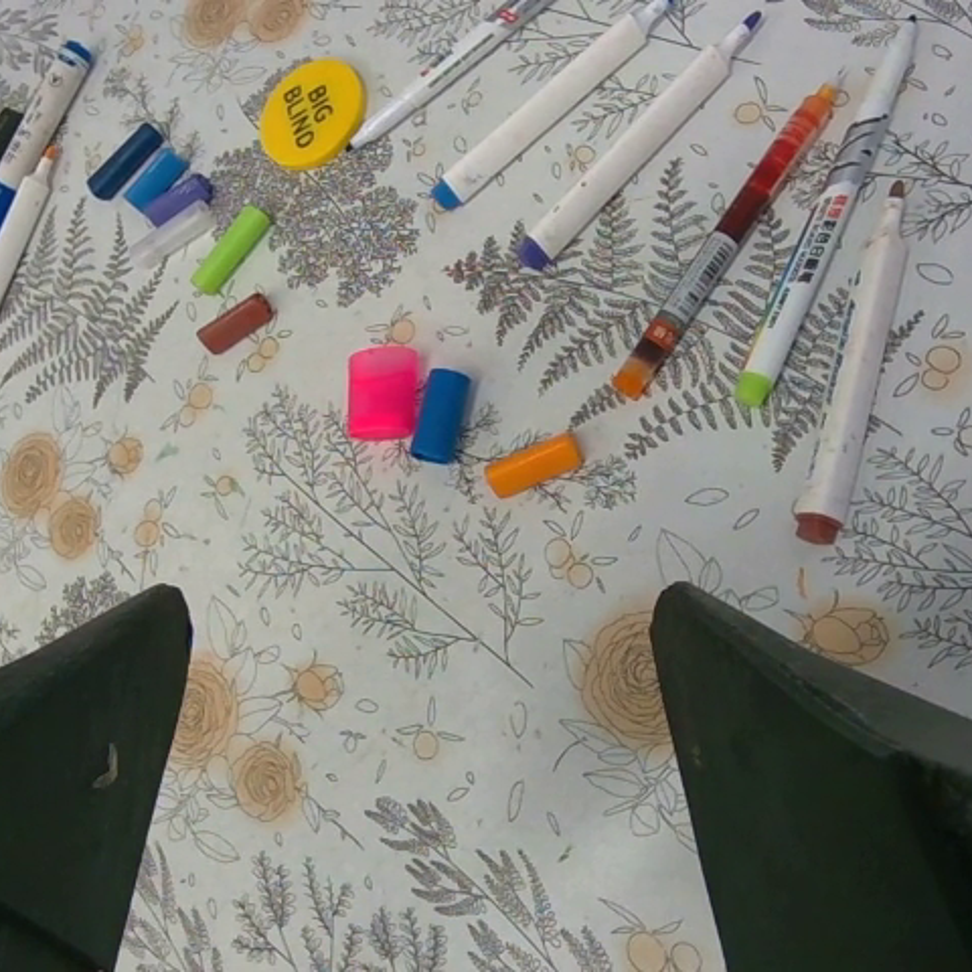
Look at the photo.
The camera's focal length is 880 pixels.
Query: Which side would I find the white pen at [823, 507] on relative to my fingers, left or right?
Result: Right
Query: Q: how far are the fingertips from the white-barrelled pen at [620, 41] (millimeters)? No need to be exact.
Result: Around 255 mm
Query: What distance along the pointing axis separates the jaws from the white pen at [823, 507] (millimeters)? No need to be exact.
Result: Around 72 mm
